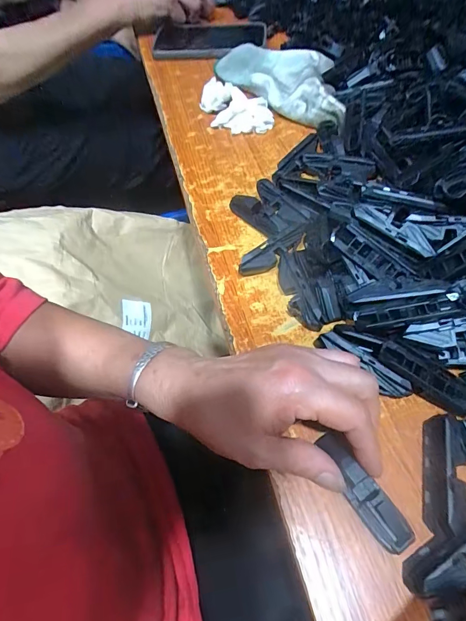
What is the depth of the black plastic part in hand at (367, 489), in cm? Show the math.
Edge pixels: (321, 436), (405, 550)
Physical size: about 9.0 cm
Apparent size = sqrt((405 - 321)^2 + (550 - 436)^2) = 142 px
Focal length: about 360 px
Depth = focal length * physical size / apparent size = 360 * 9.0 / 142 = 22.8 cm
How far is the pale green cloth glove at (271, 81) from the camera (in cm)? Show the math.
Edge pixels: (219, 59), (343, 121)
Physical size: about 17.6 cm
Apparent size = sqrt((343 - 219)^2 + (121 - 59)^2) = 139 px
Depth = focal length * physical size / apparent size = 360 * 17.6 / 139 = 45.6 cm
